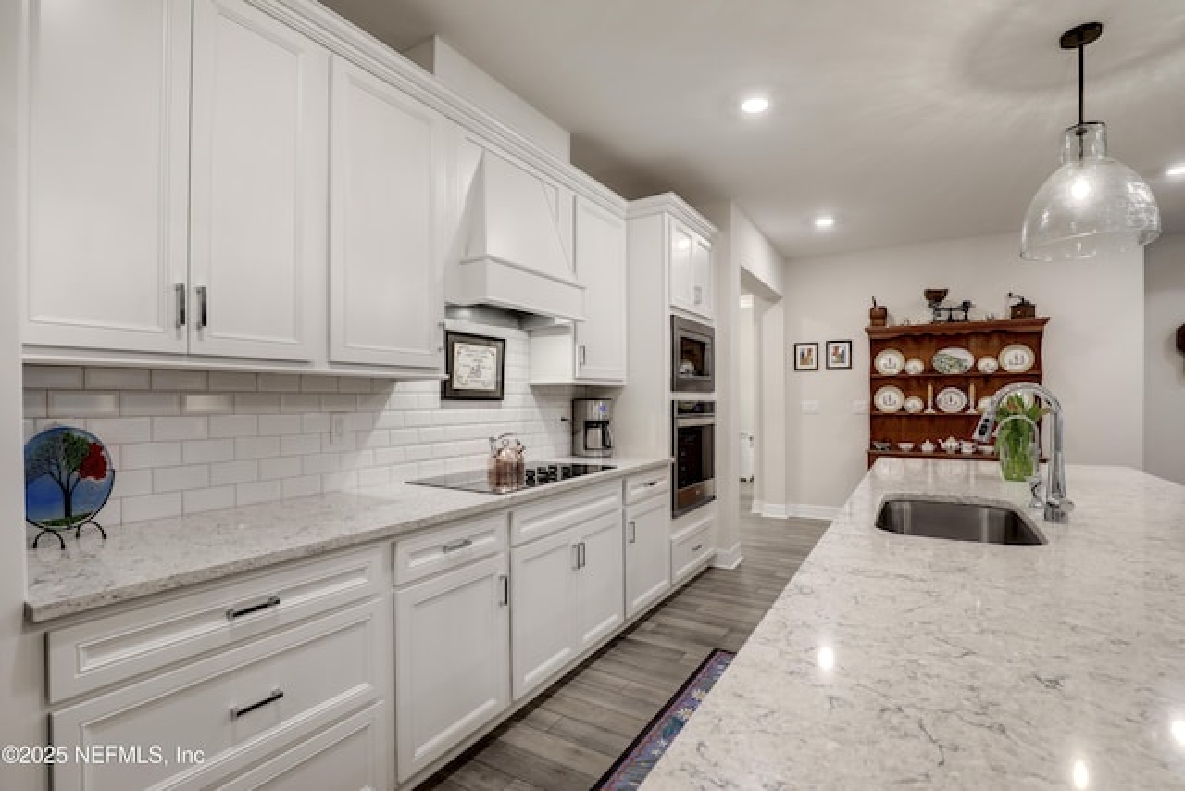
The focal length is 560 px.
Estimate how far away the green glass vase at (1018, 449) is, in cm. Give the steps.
Edge pixels: (1017, 416), (1017, 481)
Real span ≈ 26.7 cm
Span in pixels = 481 - 416 = 65 px
Depth = focal length × real span / span in pixels = 560 × 26.7 / 65 = 230.0 cm
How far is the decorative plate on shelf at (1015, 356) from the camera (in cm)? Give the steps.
Edge pixels: (997, 358), (1036, 358)
Real span ≈ 33.9 cm
Span in pixels = 1036 - 997 = 39 px
Depth = focal length × real span / span in pixels = 560 × 33.9 / 39 = 486.8 cm
